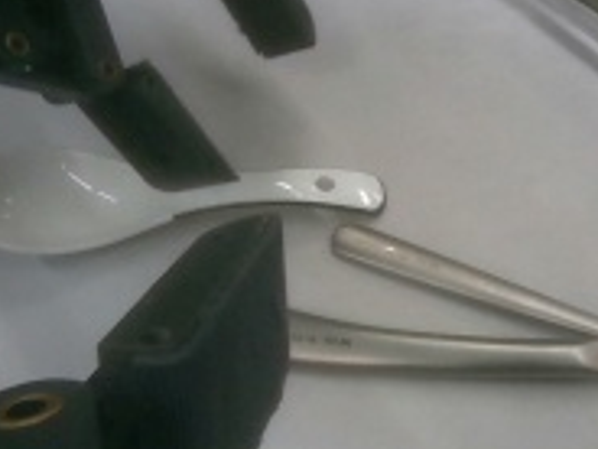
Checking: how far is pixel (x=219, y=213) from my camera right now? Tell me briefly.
Maybe 25.0 centimetres.
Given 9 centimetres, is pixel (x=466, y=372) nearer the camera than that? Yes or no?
No.
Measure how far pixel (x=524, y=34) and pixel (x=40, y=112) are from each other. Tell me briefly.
Somewhere around 19.2 centimetres.
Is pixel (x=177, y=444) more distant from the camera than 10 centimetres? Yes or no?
No.
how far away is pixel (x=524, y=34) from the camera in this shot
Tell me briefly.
27.5 centimetres or so.
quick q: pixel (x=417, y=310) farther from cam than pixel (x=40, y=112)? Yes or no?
No.
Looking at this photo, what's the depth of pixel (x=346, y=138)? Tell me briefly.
About 26.1 centimetres from the camera.
